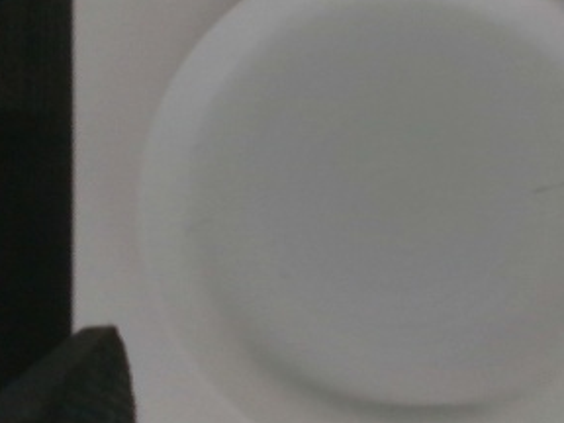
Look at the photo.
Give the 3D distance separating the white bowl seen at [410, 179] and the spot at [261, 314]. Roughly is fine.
8 cm.
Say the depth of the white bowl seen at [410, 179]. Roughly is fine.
33 cm.
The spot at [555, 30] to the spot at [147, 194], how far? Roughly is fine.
16 cm.
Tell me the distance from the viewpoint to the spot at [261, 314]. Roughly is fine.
34 cm.
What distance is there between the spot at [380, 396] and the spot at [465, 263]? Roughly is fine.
6 cm.
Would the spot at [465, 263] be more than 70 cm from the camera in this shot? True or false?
False.
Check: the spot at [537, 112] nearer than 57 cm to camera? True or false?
True.
